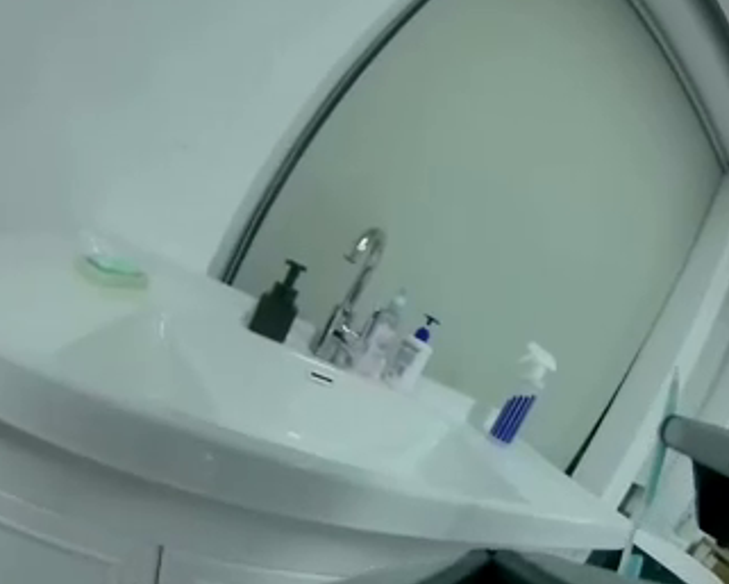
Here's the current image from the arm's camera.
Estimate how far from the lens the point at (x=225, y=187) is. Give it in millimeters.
Close to 690 mm.
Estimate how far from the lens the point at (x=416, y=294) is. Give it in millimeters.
Close to 970 mm.
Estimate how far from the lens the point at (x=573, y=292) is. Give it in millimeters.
Close to 1081 mm.
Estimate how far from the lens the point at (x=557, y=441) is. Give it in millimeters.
Close to 1170 mm.
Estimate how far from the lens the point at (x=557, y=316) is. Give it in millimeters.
Close to 1080 mm.
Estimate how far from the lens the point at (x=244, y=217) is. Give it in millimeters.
Close to 811 mm.
